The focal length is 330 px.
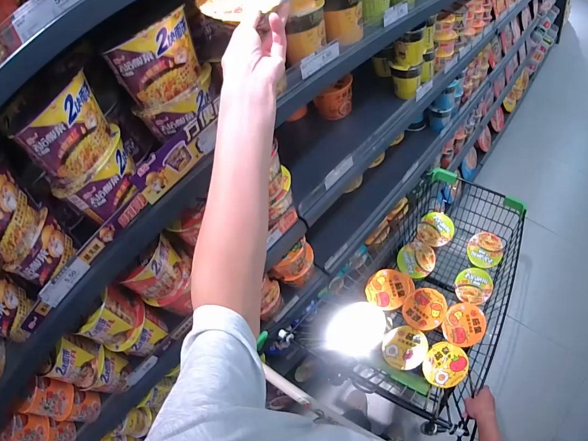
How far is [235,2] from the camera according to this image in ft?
1.117

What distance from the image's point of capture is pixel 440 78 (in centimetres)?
93.9

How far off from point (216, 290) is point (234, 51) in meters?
0.242

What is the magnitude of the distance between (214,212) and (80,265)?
273 mm

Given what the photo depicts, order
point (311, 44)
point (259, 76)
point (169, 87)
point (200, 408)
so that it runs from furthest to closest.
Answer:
point (311, 44), point (169, 87), point (259, 76), point (200, 408)

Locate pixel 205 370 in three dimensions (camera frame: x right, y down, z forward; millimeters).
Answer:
(-81, 133, 269)

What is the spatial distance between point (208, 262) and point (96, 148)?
22.0 cm

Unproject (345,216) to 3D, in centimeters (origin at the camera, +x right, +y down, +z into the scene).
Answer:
(17.2, -1.3, 111.8)

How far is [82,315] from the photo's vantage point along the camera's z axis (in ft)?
1.559

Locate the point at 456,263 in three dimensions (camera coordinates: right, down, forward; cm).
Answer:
(62.1, 17.8, 117.8)

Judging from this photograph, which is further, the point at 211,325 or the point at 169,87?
the point at 169,87

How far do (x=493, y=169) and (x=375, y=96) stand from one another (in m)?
1.233

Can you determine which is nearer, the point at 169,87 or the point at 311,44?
the point at 169,87

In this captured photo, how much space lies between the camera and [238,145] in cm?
30.8

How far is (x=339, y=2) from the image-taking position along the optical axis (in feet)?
1.756

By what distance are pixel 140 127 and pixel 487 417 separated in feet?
2.812

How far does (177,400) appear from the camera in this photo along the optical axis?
24.9 centimetres

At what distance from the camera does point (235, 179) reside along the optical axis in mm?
317

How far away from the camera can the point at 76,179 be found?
0.375 m

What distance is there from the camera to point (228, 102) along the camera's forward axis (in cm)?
30.3

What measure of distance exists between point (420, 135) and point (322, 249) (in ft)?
2.106

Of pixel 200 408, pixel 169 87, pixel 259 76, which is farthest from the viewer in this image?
pixel 169 87
